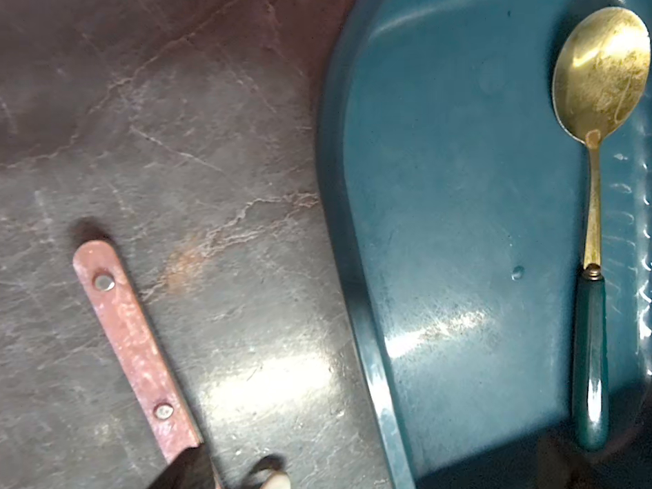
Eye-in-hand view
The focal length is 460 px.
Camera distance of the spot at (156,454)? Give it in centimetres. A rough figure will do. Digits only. 18
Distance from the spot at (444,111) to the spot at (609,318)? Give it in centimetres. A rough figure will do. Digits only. 13
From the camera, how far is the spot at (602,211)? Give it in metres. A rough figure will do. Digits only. 0.19
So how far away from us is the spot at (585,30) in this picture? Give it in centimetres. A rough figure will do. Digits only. 16
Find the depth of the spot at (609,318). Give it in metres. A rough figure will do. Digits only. 0.21
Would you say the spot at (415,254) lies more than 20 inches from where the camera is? No.
